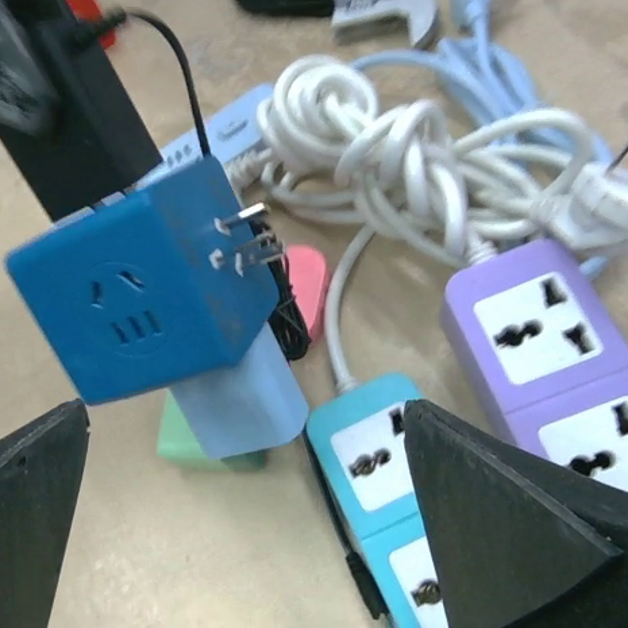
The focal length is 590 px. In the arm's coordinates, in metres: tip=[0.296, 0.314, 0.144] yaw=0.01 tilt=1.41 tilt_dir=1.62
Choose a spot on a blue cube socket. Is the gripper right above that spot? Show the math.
Blue cube socket: pixel (145, 282)
Where the gripper would land: (335, 532)
Error right in the picture ~ -0.028 m
Error up in the picture ~ 0.041 m
Picture right, in the arm's axes = (cos(yaw), sin(yaw)) = (cos(0.01), sin(0.01)) = (1.000, 0.010)
Picture up, in the arm's axes = (-sin(yaw), cos(yaw)) = (-0.010, 1.000)
Move = error right * picture right + error up * picture up = -0.028 * (1.000, 0.010) + 0.041 * (-0.010, 1.000) = (-0.028, 0.041) m
Goal = tip + move = (0.296, 0.314) + (-0.028, 0.041) = (0.268, 0.355) m
Length of the move = sqrt((-0.028)**2 + 0.041**2) = 0.050 m
Lined up (within 0.02 m)? 0.050 >= 0.02, so no
